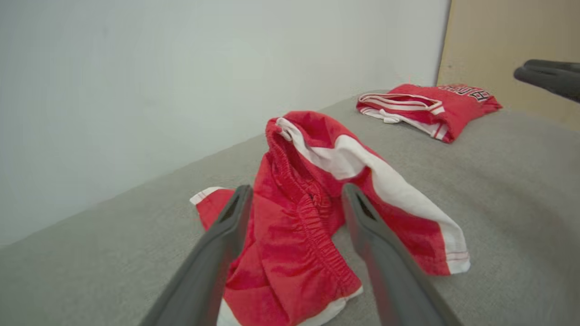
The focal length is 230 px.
> How far into the scene is pixel column 241, row 229, counting from the camera? No need to be exact. Tell me briefly.
Maybe 0.08 metres.
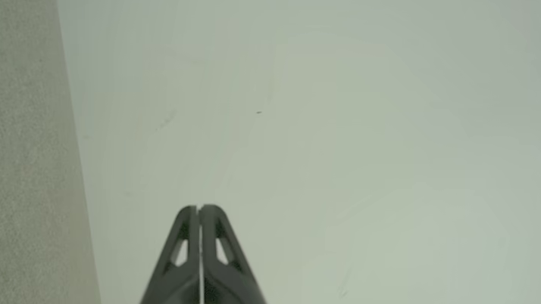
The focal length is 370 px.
> How far into the scene is pixel column 14, row 130, counting from the camera? No need to be exact. Tell me briefly.
Maybe 0.20 metres.
